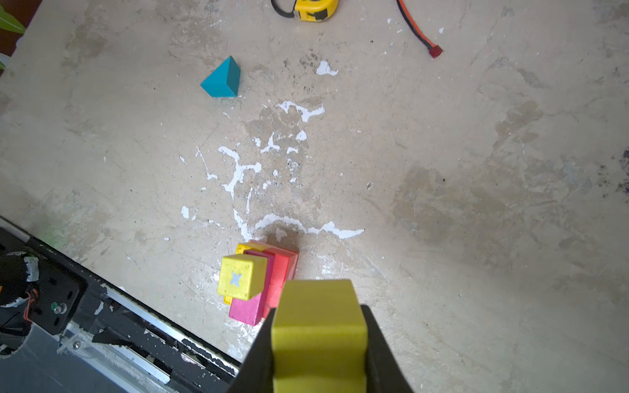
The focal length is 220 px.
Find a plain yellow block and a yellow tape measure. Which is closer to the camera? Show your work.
Plain yellow block: pixel (243, 246), depth: about 23.2 cm
Yellow tape measure: pixel (317, 15), depth: about 31.2 cm
Compare the depths: 23.2 < 31.2
Answer: plain yellow block
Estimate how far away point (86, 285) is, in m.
0.315
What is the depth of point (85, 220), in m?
0.332
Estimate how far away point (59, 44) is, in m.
0.392
